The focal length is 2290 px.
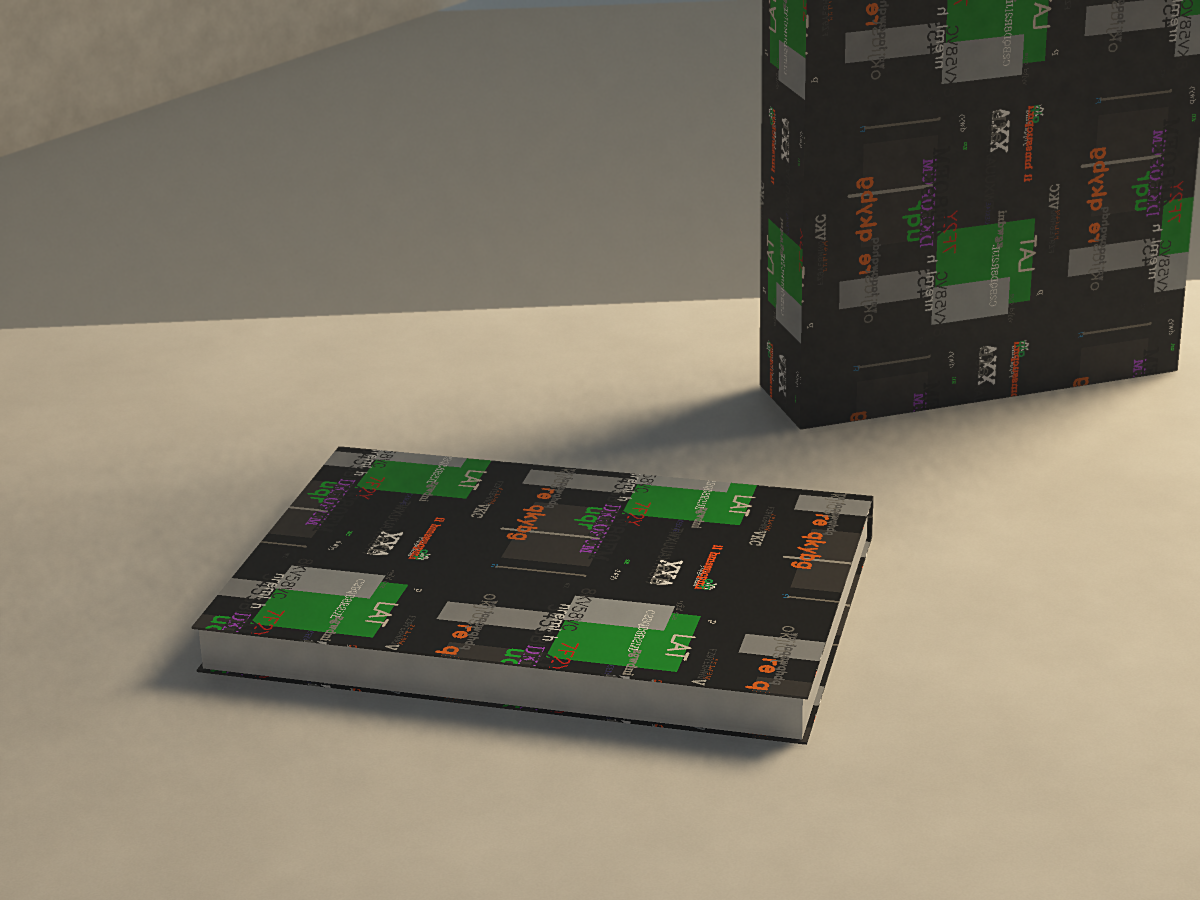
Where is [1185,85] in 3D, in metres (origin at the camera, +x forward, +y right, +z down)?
(1.039, 0.266, -0.165)

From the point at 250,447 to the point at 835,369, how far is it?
10.66 inches

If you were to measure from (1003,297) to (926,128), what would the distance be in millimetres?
96

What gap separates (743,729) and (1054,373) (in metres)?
0.335

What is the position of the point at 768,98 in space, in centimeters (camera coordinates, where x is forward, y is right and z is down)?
(103.0, 7.6, -15.8)

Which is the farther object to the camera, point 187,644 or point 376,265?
point 376,265

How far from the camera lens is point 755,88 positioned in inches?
184.72

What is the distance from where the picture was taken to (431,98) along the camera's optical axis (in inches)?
184.35

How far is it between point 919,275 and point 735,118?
3.525 metres

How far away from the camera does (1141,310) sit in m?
1.083

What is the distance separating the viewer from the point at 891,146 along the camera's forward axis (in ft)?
3.308

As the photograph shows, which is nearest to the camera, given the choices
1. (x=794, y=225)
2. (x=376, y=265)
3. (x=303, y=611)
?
(x=303, y=611)

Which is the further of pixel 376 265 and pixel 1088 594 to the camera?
pixel 376 265

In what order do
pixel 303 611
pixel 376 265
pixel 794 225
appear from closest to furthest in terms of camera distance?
pixel 303 611
pixel 794 225
pixel 376 265

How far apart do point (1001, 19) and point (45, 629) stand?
18.91 inches

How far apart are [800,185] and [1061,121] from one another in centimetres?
12.5

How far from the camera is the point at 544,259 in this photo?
3.847m

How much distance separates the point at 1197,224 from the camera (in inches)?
154.45

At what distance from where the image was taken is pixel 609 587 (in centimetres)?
88.6

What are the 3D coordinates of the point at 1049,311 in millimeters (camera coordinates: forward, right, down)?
(1068, 210, -65)

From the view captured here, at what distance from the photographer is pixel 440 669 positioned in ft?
2.782

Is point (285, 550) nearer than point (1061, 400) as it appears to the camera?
Yes

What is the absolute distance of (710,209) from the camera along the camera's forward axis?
4048mm
